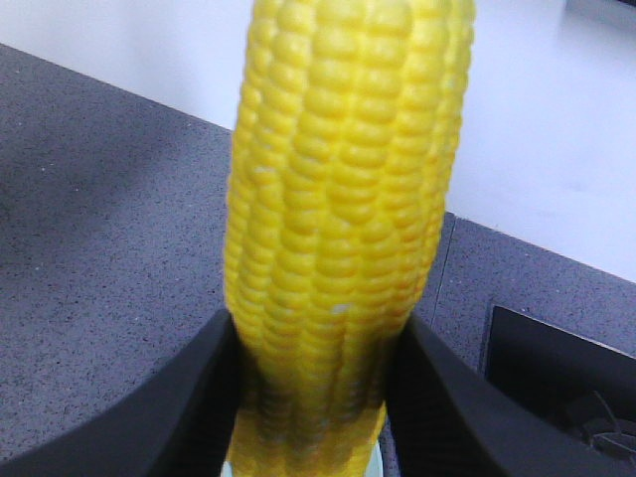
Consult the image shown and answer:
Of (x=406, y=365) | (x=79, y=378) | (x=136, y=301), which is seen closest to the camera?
(x=406, y=365)

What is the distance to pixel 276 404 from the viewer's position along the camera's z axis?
8.1 centimetres

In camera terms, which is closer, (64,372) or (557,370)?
(64,372)

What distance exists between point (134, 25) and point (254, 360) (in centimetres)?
49.2

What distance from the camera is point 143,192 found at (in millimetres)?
490

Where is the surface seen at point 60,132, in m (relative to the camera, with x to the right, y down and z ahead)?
(-0.276, -0.096, 0.516)

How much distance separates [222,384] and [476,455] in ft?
0.160

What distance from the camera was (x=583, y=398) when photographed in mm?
395

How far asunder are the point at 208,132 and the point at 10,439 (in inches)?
13.53

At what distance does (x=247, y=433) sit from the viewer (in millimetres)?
116

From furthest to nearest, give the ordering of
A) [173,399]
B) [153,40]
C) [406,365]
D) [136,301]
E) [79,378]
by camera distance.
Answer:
1. [153,40]
2. [136,301]
3. [79,378]
4. [406,365]
5. [173,399]

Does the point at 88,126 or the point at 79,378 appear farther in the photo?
the point at 88,126

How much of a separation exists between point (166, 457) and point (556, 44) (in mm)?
397

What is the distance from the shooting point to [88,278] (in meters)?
0.423

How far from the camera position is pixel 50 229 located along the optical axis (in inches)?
17.55

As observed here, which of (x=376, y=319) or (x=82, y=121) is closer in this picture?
(x=376, y=319)

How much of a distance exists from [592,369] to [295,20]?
1.608 feet

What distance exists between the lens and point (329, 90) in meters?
0.075

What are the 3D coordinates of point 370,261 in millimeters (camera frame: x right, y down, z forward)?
(9, 7, 89)

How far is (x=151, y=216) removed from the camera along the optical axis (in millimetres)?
474

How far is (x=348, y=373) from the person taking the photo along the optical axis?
0.087 m

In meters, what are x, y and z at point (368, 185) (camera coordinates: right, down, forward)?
(0.008, -0.006, 0.082)

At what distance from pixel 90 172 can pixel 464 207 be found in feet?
1.274
